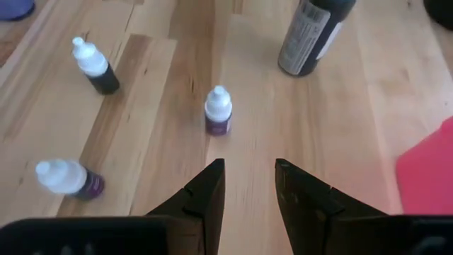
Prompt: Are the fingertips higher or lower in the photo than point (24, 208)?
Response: higher

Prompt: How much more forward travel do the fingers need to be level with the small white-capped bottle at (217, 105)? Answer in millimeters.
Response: roughly 40 mm

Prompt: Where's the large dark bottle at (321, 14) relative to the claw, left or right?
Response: right

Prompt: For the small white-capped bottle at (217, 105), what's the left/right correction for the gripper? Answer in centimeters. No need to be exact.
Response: left by 2 cm

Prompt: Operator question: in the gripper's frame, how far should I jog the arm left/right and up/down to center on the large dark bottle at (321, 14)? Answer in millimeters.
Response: right by 49 mm, up by 73 mm

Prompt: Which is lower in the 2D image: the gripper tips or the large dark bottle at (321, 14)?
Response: the gripper tips

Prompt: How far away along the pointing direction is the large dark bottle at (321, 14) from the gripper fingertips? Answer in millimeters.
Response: roughly 70 mm

